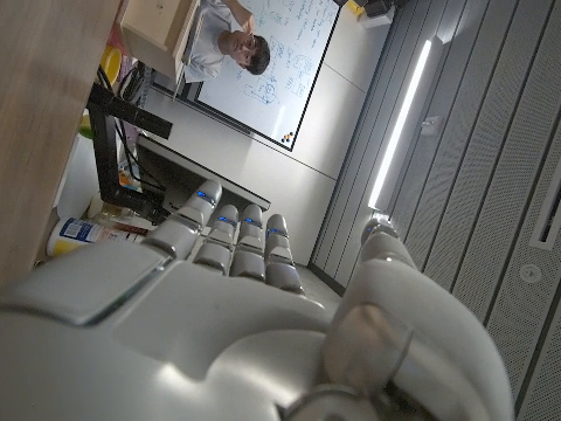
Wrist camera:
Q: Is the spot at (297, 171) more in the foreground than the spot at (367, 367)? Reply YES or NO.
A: NO.
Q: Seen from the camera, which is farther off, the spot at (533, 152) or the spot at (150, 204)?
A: The spot at (533, 152).
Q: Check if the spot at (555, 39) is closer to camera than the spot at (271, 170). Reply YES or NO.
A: YES.
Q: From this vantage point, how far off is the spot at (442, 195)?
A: 1489mm.
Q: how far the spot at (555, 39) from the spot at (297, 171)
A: 1767mm.
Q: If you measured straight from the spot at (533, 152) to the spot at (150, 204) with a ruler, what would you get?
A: 1613mm.
